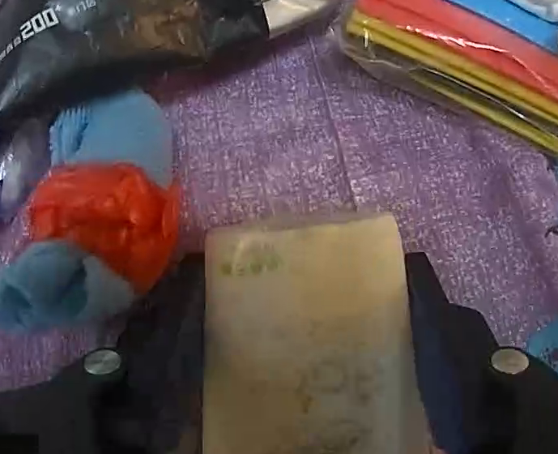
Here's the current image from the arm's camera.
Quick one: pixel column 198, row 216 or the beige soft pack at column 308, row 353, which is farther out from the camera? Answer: pixel column 198, row 216
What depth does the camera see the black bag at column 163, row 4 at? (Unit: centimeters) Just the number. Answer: 12
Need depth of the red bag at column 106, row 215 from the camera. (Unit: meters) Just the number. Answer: 0.10
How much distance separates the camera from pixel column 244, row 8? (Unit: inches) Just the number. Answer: 5
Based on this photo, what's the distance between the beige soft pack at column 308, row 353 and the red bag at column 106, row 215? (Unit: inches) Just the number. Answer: 2
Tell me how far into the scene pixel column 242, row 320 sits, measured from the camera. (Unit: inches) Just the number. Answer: 4
